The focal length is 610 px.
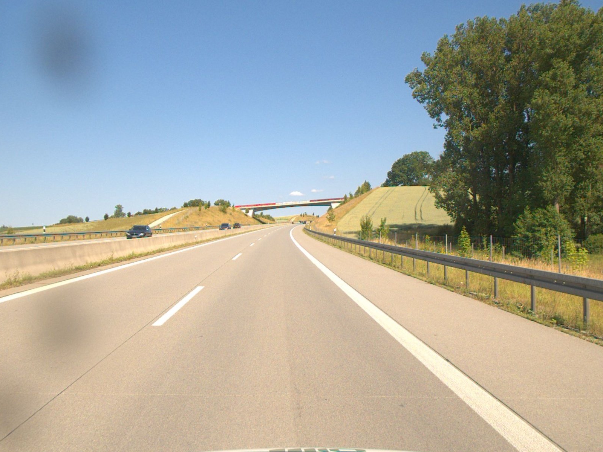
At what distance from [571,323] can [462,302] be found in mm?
2640

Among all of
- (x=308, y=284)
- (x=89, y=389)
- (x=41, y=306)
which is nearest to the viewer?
(x=89, y=389)

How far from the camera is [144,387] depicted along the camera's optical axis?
5.79 meters

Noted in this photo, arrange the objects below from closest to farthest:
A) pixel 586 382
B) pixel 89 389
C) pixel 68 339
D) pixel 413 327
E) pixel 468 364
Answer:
pixel 89 389 → pixel 586 382 → pixel 468 364 → pixel 68 339 → pixel 413 327

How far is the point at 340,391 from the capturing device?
5.78 meters

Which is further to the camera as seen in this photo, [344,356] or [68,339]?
[68,339]

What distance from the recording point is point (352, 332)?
9.11 m

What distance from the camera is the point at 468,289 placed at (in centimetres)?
1467

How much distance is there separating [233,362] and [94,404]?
1984 mm

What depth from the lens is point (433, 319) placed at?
10213mm

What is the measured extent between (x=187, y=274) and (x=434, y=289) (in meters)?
7.58

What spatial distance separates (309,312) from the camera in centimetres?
1085

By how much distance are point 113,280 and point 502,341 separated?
11.2m

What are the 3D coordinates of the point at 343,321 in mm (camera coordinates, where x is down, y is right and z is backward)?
(1478, 674, -9941)

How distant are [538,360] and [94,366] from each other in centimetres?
507

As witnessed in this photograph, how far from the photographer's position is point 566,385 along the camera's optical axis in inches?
239

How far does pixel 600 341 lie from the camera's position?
8573 mm

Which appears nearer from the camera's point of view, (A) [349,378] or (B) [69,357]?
(A) [349,378]

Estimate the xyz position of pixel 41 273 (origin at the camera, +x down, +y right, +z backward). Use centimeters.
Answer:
(125, -721, -1670)

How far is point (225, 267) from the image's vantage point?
71.9 ft

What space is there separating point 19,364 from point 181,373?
6.02ft

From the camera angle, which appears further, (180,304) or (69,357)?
(180,304)

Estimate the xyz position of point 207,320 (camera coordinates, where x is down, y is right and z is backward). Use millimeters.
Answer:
(1456, -1516, -9782)
